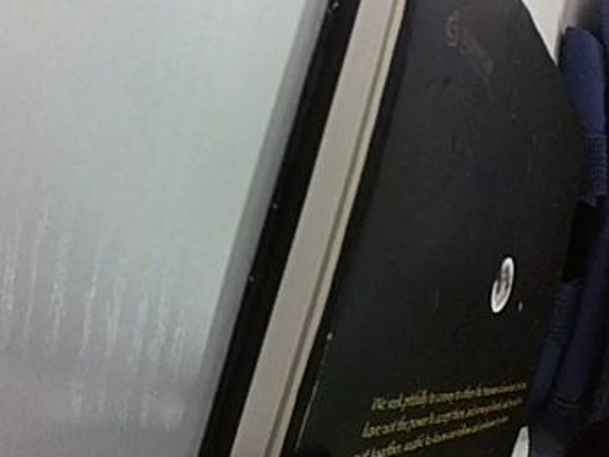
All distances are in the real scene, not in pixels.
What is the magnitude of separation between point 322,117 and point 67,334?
51mm

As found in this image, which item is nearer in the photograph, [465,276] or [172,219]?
[172,219]

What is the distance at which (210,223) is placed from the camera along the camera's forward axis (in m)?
0.09

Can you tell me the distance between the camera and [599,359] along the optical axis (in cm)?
23.1

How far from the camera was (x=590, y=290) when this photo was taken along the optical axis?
8.93 inches

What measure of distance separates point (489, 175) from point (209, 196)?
0.07 m

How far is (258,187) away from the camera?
92 mm

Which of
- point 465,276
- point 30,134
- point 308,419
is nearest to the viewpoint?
point 30,134

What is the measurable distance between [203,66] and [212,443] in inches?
2.31

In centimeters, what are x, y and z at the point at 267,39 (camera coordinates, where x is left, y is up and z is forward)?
(0.6, 2.8, 8.8)

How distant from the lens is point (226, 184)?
0.288 feet

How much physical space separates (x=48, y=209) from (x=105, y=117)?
0.044 ft

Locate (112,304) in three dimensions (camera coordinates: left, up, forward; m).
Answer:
(0.025, -0.010, 0.077)

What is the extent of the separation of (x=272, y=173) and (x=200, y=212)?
0.59 inches

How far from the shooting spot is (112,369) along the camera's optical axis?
79mm

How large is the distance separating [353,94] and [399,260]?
2.8 cm

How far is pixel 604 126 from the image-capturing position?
22.3 centimetres

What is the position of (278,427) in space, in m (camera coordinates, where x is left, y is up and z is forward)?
(0.004, -0.030, 0.087)

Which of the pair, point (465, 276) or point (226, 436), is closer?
point (226, 436)

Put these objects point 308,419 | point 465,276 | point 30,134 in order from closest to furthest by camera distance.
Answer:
point 30,134 < point 308,419 < point 465,276

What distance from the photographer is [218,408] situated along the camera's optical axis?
0.306 ft

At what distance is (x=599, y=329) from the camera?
23.0 cm

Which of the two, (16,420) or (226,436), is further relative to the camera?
(226,436)
